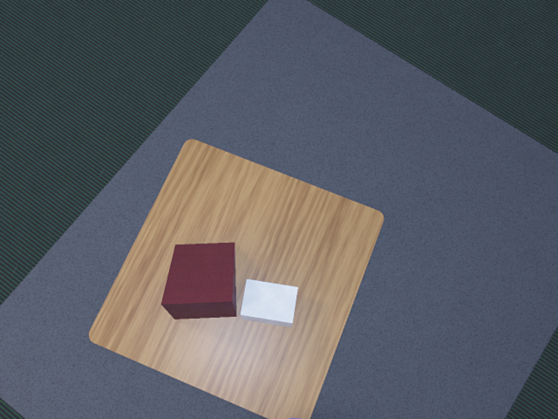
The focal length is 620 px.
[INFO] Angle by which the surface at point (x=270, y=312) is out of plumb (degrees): 90 deg
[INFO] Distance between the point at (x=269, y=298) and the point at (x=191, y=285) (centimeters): 12.0 cm
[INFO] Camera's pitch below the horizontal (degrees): 71 deg
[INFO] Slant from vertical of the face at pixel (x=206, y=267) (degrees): 43 deg
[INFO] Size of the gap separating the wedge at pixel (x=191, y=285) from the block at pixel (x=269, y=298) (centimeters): 0.8 cm
